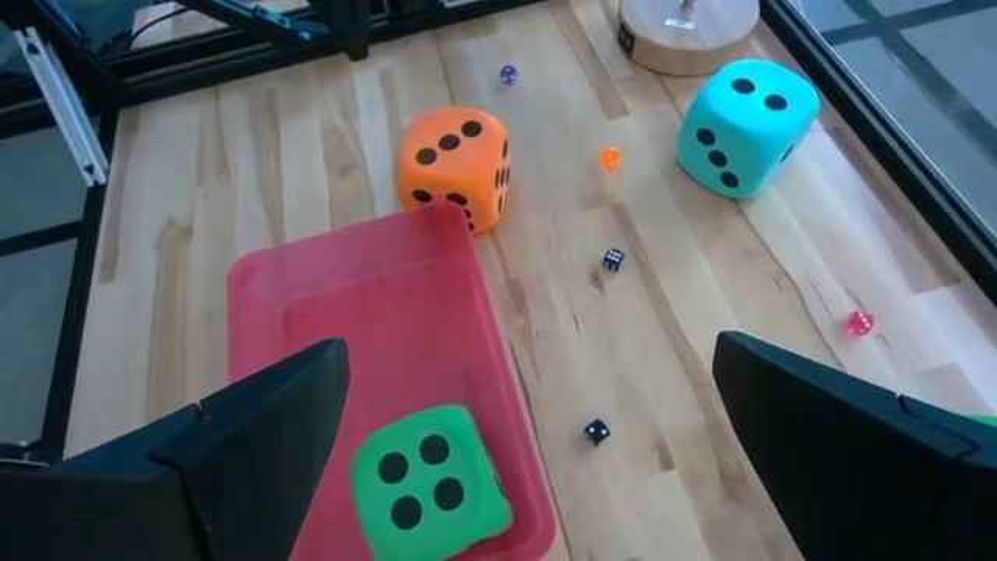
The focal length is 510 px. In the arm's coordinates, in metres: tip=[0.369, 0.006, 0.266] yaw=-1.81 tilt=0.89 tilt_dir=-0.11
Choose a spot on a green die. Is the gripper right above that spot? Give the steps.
Green die: at (430, 501)
Spot straight below the gripper: (571, 504)
Gap right in the image ≈ -0.076 m
Gap up in the image ≈ -0.006 m
Image right, in the arm's axes = (cos(yaw), sin(yaw)) = (cos(-1.81), sin(-1.81)) = (-0.237, -0.972)
Image up, in the arm's axes = (-sin(yaw), cos(yaw)) = (0.972, -0.237)
Move = gap right * image right + gap up * image up = -0.076 * (-0.237, -0.972) + (-0.006) * (0.972, -0.237) = (0.012, 0.075) m
Goal = tip + move = (0.369, 0.006) + (0.012, 0.075) = (0.381, 0.081) m
Distance to move = sqrt(0.012^2 + 0.075^2) = 0.076 m
Lined up (within 0.02 m)? 0.076 >= 0.02, so no
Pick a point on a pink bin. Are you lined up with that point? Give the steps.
Pink bin: at (376, 282)
Spot straight below the gripper: (571, 504)
Gap right in the image ≈ -0.154 m
Gap up in the image ≈ 0.177 m
Image right, in the arm's axes = (cos(yaw), sin(yaw)) = (cos(-1.81), sin(-1.81)) = (-0.237, -0.972)
Image up, in the arm's axes = (-sin(yaw), cos(yaw)) = (0.972, -0.237)
Move = gap right * image right + gap up * image up = -0.154 * (-0.237, -0.972) + 0.177 * (0.972, -0.237) = (0.209, 0.108) m
Goal = tip + move = (0.369, 0.006) + (0.209, 0.108) = (0.578, 0.114) m
Distance to move = sqrt(0.209^2 + 0.108^2) = 0.235 m
Lined up (within 0.02 m)? 0.235 >= 0.02, so no
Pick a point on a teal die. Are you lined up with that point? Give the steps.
Teal die: at (756, 106)
Spot straight below the gripper: (571, 504)
Gap right in the image ≈ 0.163 m
Gap up in the image ≈ 0.272 m
Image right, in the arm's axes = (cos(yaw), sin(yaw)) = (cos(-1.81), sin(-1.81)) = (-0.237, -0.972)
Image up, in the arm's axes = (-sin(yaw), cos(yaw)) = (0.972, -0.237)
Move = gap right * image right + gap up * image up = 0.163 * (-0.237, -0.972) + 0.272 * (0.972, -0.237) = (0.226, -0.223) m
Goal = tip + move = (0.369, 0.006) + (0.226, -0.223) = (0.595, -0.217) m
Distance to move = sqrt(0.226^2 + (-0.223)^2) = 0.317 m
Lined up (within 0.02 m)? 0.317 >= 0.02, so no
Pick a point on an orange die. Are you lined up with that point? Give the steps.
Orange die: at (455, 158)
Spot straight below the gripper: (571, 504)
Gap right in the image ≈ -0.071 m
Gap up in the image ≈ 0.240 m
Image right, in the arm's axes = (cos(yaw), sin(yaw)) = (cos(-1.81), sin(-1.81)) = (-0.237, -0.972)
Image up, in the arm's axes = (-sin(yaw), cos(yaw)) = (0.972, -0.237)
Move = gap right * image right + gap up * image up = -0.071 * (-0.237, -0.972) + 0.240 * (0.972, -0.237) = (0.250, 0.012) m
Goal = tip + move = (0.369, 0.006) + (0.250, 0.012) = (0.619, 0.018) m
Distance to move = sqrt(0.250^2 + 0.012^2) = 0.250 m
Lined up (within 0.02 m)? 0.250 >= 0.02, so no
